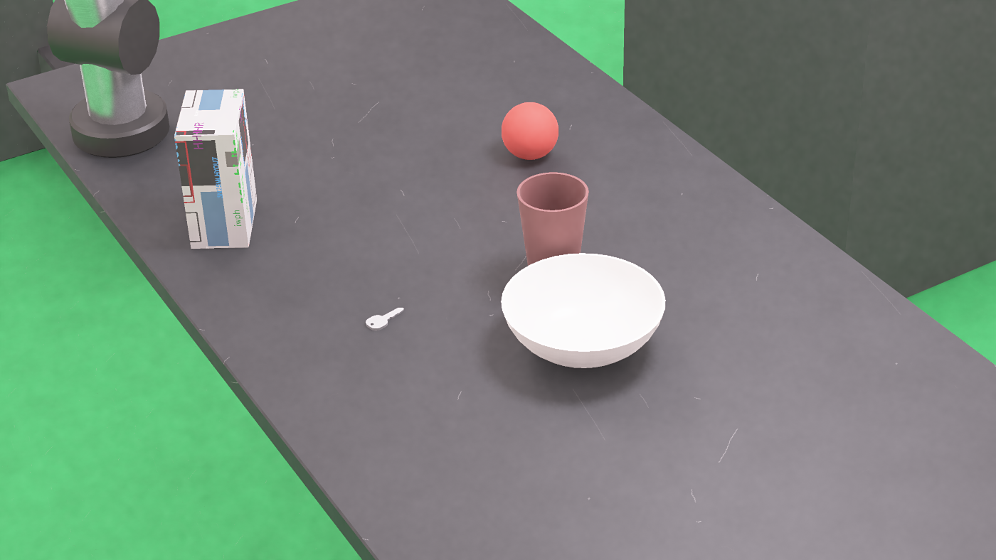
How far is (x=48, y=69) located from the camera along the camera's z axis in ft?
11.66

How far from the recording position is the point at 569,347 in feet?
6.46

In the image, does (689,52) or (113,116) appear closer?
(113,116)

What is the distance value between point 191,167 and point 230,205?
0.216ft

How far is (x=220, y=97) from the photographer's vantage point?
2.12 m

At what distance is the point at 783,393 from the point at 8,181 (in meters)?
2.15

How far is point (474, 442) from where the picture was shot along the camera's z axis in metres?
1.85

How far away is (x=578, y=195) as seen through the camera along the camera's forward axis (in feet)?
6.71

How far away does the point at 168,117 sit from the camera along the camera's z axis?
2.38 m

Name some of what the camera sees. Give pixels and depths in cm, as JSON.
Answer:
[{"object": "bowl", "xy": [583, 308], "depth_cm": 201.8}, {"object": "cup", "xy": [552, 214], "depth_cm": 199.2}]

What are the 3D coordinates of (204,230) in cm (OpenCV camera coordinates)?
(-34.0, -5.7, 212.6)

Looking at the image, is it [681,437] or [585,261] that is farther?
[585,261]

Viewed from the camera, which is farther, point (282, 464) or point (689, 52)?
point (689, 52)

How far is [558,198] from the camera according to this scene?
206.5 centimetres

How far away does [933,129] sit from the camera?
303.2 cm

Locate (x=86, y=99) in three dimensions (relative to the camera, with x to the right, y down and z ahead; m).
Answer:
(-0.518, -0.228, 2.311)

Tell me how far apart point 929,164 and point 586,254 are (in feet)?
4.06

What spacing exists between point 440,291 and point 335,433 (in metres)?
0.26
